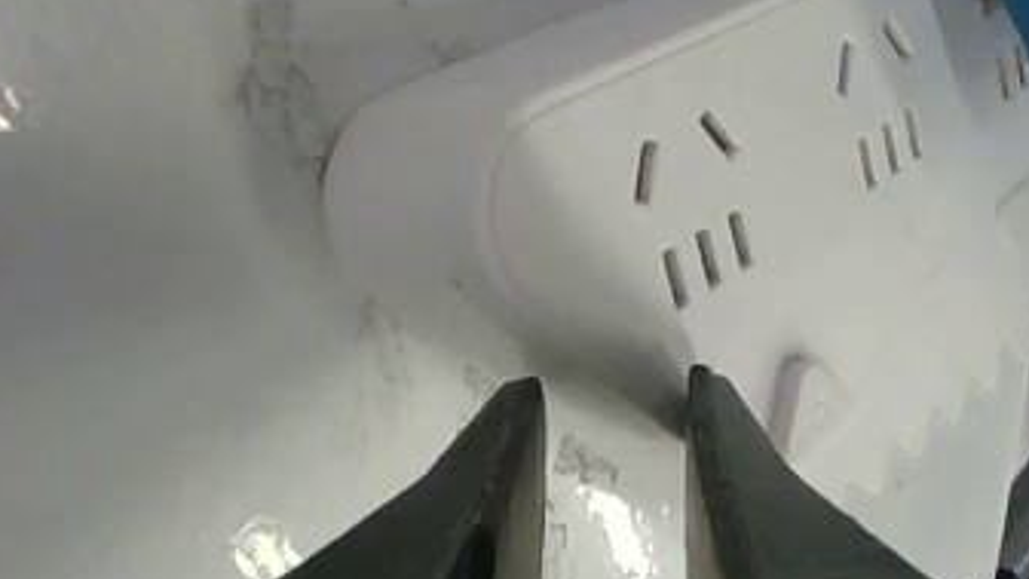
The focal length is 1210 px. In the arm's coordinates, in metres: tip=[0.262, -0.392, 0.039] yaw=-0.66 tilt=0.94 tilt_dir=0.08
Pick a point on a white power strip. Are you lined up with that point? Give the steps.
White power strip: pixel (770, 170)
Going straight down, the gripper lands at: (607, 408)
Error right in the image ≈ 0.028 m
Error up in the image ≈ 0.026 m
Image right, in the arm's axes = (cos(yaw), sin(yaw)) = (cos(-0.66), sin(-0.66)) = (0.790, -0.613)
Image up, in the arm's axes = (-sin(yaw), cos(yaw)) = (0.613, 0.790)
Move = error right * image right + error up * image up = 0.028 * (0.790, -0.613) + 0.026 * (0.613, 0.790) = (0.038, 0.003) m
Goal = tip + move = (0.262, -0.392) + (0.038, 0.003) = (0.300, -0.389) m
Length of the move = sqrt(0.038^2 + 0.003^2) = 0.038 m
Lined up (within 0.02 m)? 0.038 >= 0.02, so no
